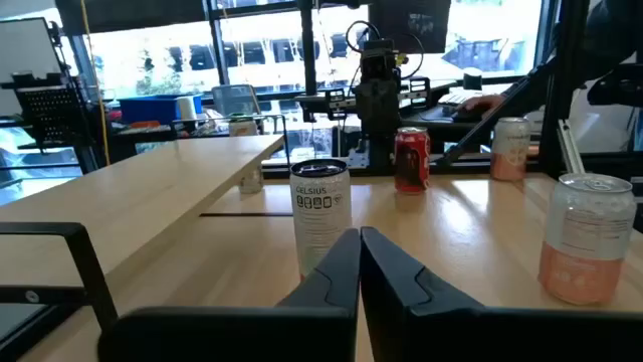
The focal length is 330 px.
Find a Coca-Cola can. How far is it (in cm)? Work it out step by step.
Pixel: (412, 137)
Edge pixels: (412, 127), (412, 192)
Apparent span = 192 - 127 = 65 px
Physical span: about 12.4 cm
Depth = focal length * physical span / apparent span = 330 * 12.4 / 65 = 63.0 cm
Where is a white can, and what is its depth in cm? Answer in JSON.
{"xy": [242, 126], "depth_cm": 66.2}
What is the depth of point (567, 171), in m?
0.640
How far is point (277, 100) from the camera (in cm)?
337.8
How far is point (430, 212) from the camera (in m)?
0.546
